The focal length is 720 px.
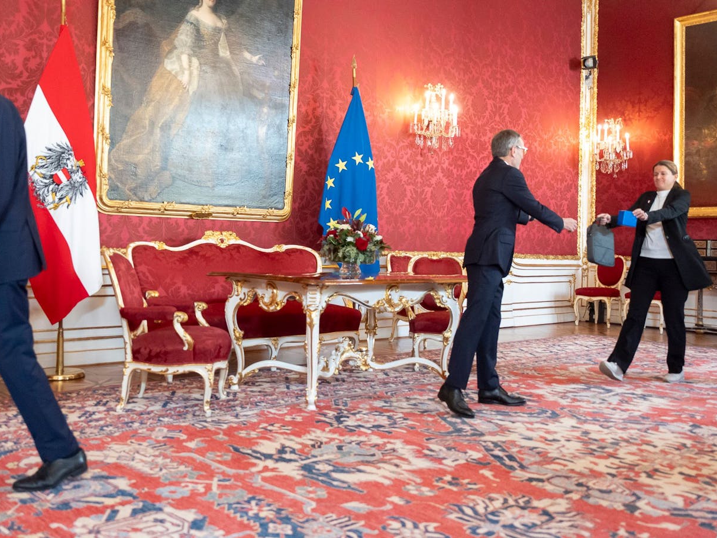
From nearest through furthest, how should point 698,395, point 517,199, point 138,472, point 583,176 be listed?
point 138,472
point 517,199
point 698,395
point 583,176

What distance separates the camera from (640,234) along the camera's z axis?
533cm

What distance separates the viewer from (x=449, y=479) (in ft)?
9.25

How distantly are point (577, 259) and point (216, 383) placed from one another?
6738 mm

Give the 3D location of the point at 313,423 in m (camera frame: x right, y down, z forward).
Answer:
(-0.23, 0.80, 3.71)

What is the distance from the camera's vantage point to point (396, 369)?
5.58 metres

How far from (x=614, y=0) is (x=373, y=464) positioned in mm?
8939

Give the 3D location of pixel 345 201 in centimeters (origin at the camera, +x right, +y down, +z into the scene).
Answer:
(-12, -63, 676)

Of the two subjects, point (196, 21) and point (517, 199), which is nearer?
point (517, 199)

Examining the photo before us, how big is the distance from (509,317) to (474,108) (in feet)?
8.63

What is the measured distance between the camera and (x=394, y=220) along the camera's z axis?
7.69 meters

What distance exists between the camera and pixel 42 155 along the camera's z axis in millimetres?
4682

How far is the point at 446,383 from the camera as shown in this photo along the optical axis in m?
4.04

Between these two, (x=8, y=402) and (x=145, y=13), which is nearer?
(x=8, y=402)

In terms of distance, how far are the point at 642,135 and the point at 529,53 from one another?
1884 millimetres

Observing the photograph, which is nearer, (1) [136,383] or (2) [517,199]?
(2) [517,199]

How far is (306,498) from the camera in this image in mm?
2548

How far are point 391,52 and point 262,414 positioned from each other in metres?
4.93

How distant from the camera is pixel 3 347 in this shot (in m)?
2.40

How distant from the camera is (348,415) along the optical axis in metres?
3.93

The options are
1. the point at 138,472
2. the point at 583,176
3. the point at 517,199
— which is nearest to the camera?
the point at 138,472

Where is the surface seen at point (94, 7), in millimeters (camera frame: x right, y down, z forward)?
(-2036, -2017, 5460)

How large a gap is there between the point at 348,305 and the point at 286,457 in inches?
126
